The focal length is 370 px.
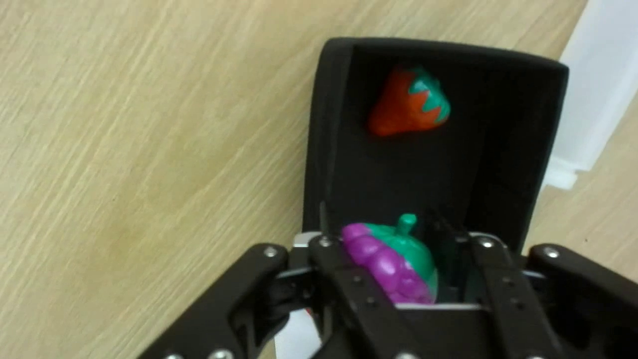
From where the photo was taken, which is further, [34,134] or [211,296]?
[34,134]

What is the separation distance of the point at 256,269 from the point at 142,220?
0.19 meters

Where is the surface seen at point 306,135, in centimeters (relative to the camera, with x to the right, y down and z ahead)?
(-0.9, -3.3, 26.2)

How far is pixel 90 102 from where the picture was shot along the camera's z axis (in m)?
0.23

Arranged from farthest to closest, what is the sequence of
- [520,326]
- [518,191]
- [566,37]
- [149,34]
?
[566,37], [518,191], [149,34], [520,326]

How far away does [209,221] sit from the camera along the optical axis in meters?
0.27

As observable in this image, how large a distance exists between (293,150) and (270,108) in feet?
0.11

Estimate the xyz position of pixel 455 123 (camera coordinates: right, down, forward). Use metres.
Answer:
(0.100, -0.042, 0.268)

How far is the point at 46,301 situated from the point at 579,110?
427 millimetres

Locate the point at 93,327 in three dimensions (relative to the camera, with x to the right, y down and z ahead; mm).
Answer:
(-172, 112, 281)

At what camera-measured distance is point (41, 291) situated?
0.26 metres

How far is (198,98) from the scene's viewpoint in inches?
9.47

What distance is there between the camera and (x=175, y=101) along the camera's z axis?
0.24 metres

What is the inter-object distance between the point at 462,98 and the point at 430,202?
0.08 m

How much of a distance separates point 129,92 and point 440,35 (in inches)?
8.35

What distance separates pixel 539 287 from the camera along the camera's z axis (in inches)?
4.56

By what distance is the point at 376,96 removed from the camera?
249 millimetres

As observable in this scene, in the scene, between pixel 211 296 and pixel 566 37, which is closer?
pixel 211 296

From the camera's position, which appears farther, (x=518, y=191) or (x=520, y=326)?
(x=518, y=191)

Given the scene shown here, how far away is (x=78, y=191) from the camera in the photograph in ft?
0.81

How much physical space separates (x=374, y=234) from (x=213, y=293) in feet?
0.25

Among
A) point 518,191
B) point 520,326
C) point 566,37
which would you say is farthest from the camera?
point 566,37

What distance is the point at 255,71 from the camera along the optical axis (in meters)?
0.24
